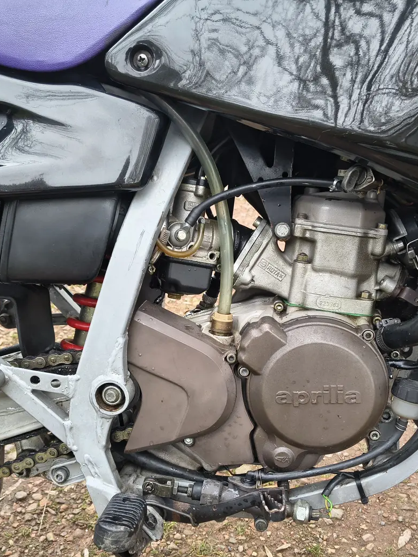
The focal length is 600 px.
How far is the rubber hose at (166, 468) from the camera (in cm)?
69.9
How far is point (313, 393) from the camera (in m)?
0.611
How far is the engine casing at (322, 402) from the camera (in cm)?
63.2
